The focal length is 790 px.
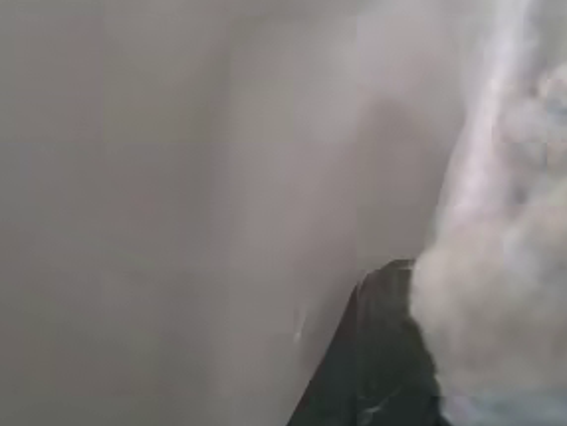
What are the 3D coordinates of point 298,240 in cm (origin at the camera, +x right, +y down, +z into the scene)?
(0.2, 0.3, 9.2)

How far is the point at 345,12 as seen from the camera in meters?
0.11

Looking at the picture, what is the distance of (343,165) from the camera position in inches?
3.77

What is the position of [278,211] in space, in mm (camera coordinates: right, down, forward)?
(0, 0, 94)

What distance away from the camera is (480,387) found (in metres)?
0.06

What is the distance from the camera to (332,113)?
99 mm

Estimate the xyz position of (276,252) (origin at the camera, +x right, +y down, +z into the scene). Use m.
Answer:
(-0.001, 0.005, 0.092)

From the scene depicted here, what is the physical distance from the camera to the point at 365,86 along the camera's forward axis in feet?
0.33

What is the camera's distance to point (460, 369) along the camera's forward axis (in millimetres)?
63

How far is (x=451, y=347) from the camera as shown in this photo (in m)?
0.06

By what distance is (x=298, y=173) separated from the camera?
0.314 feet

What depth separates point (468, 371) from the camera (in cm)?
6.2
